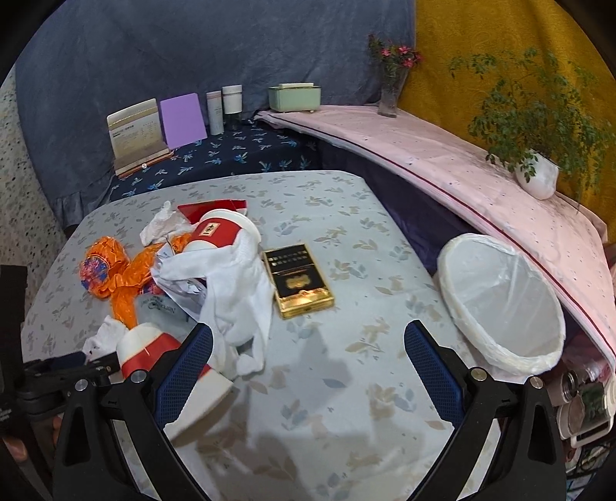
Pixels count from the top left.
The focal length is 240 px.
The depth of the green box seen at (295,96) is 76 cm.
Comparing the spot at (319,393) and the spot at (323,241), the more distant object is the spot at (323,241).
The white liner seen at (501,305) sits 35 cm from the camera.
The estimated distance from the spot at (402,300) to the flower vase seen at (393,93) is 109 cm.
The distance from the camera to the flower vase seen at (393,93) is 88 cm.
